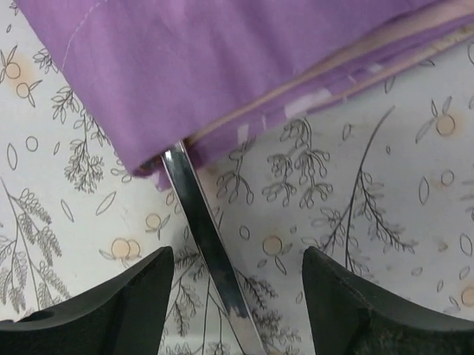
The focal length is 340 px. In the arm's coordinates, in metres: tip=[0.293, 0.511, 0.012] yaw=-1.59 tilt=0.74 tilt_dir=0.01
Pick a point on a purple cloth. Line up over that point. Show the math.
Purple cloth: at (157, 68)
Going straight down, the gripper lands at: (237, 251)
Gap right in the picture ≈ -0.023 m
Gap up in the picture ≈ 0.070 m
Picture right, in the arm's axes = (cos(yaw), sin(yaw)) = (cos(-1.59), sin(-1.59)) = (-0.019, -1.000)
Picture up, in the arm's axes = (-sin(yaw), cos(yaw)) = (1.000, -0.019)
Move = gap right · picture right + gap up · picture up = -0.023 · (-0.019, -1.000) + 0.070 · (1.000, -0.019) = (0.070, 0.022) m
Target = tip + move = (0.293, 0.511) + (0.070, 0.022) = (0.363, 0.533) m
Length of the move = √(0.070² + 0.022²) = 0.073 m
Already lined up (within 0.02 m)? 0.073 ≥ 0.02, so no
